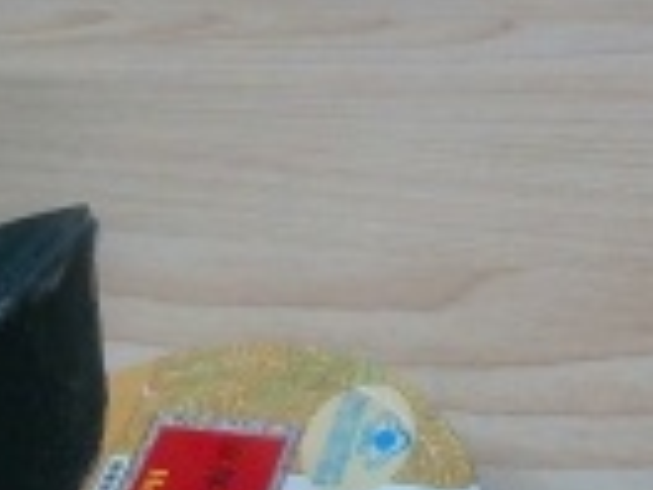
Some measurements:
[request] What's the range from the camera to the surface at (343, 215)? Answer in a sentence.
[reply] It's about 22.1 centimetres away.
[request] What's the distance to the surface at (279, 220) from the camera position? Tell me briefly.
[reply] Maybe 22.4 centimetres.
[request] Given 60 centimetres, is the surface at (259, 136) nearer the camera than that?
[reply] Yes.
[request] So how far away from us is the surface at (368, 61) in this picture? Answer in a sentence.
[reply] That's 27.1 centimetres.
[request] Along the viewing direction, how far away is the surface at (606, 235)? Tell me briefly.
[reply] Estimated at 20.4 centimetres.
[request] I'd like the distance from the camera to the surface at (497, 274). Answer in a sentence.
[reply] It's about 19.9 centimetres away.
